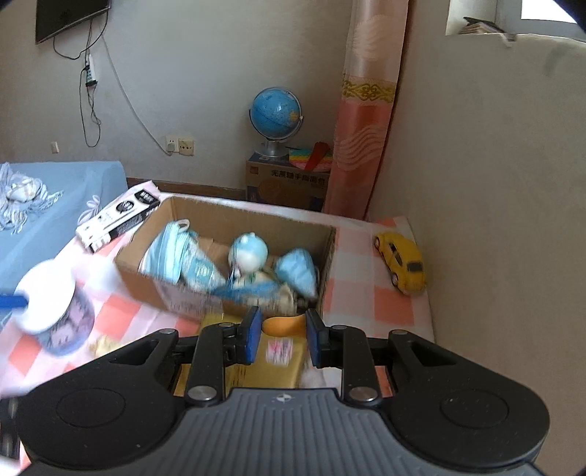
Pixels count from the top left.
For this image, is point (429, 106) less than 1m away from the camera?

Yep.

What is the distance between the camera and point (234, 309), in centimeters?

It's roughly 24.0cm from the lens.

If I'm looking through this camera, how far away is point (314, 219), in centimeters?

The depth is 45.1cm.

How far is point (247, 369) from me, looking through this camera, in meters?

Approximately 0.197m.

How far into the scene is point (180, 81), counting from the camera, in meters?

About 1.022m.

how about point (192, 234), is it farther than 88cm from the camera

Nope.

